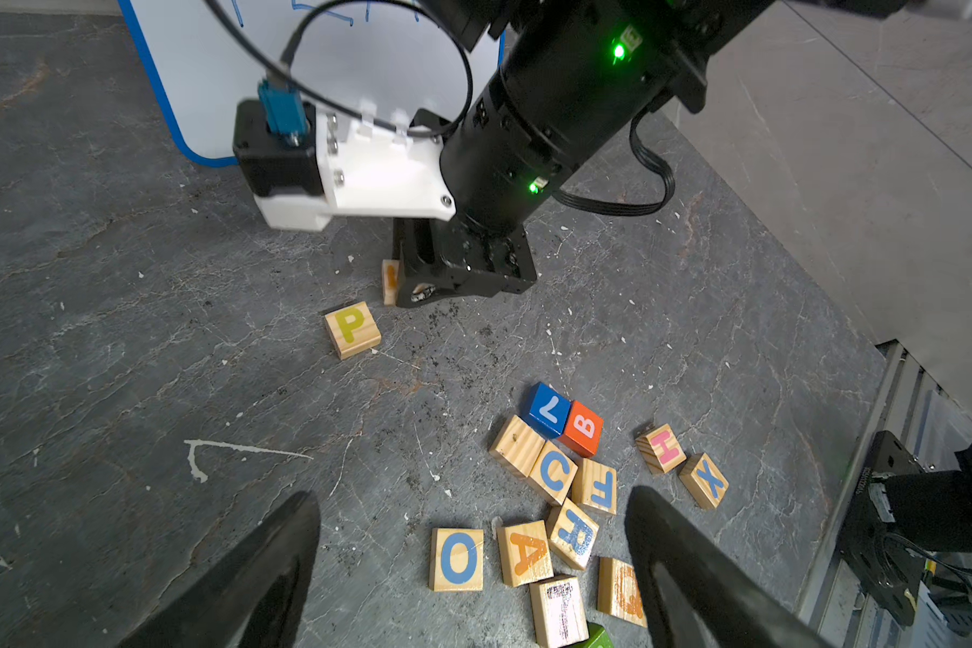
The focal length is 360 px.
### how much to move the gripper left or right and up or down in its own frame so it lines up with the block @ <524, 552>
Go 3.2 centimeters to the right and 14.4 centimeters down.

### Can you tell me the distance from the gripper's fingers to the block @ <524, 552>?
Around 16.7 centimeters, I'd say.

